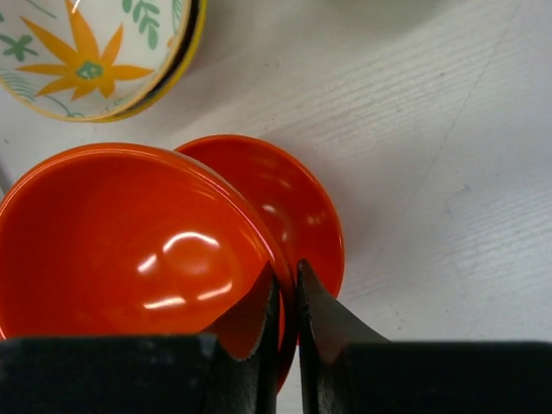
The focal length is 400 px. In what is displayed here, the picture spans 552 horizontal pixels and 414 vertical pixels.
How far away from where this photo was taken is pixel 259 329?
8.4 centimetres

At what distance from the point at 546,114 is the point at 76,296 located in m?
0.233

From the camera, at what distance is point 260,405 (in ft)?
0.175

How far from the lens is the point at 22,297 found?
14.9cm

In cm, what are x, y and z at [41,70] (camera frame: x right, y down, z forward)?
(-12.6, -7.4, 21.9)

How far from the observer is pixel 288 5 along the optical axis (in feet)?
0.726

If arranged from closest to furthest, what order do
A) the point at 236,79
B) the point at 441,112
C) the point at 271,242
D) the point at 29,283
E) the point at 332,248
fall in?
the point at 271,242 → the point at 29,283 → the point at 332,248 → the point at 441,112 → the point at 236,79

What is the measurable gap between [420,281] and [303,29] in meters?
0.157

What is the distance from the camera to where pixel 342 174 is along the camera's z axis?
0.227 m

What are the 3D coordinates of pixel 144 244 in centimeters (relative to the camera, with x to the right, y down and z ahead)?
(-5.3, 1.5, 16.4)

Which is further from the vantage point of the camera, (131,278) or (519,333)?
(519,333)

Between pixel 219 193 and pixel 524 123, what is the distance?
0.544 feet

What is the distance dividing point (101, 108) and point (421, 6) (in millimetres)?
172

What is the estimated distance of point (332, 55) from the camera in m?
0.219

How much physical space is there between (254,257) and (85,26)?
0.178 m

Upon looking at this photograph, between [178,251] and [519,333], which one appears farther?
[519,333]

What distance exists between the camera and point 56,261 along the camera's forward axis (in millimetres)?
156

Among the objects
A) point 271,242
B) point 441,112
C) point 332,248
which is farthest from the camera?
point 441,112

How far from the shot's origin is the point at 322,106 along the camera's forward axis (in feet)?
0.738

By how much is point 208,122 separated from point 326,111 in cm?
7.3

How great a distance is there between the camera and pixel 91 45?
0.767 ft

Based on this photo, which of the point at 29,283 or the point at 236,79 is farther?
the point at 236,79

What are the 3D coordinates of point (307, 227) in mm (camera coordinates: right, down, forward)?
(15, 10, 195)
